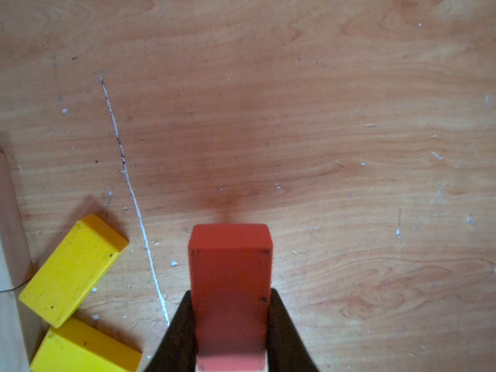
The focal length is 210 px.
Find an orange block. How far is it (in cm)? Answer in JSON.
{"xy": [230, 249], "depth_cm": 7.6}
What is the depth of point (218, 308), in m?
0.081
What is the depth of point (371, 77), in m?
0.134
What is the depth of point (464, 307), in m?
0.151
